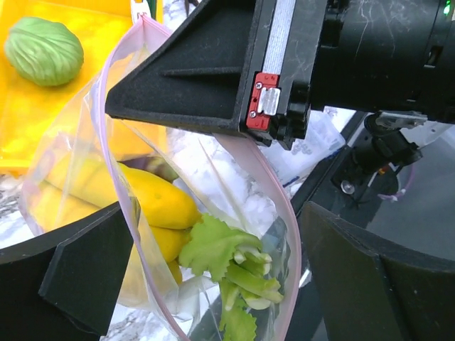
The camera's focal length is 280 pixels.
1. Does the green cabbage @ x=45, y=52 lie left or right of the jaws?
Left.
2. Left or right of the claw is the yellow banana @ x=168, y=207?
Left.
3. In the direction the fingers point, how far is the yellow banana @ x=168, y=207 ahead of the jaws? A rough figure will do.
7 millimetres.
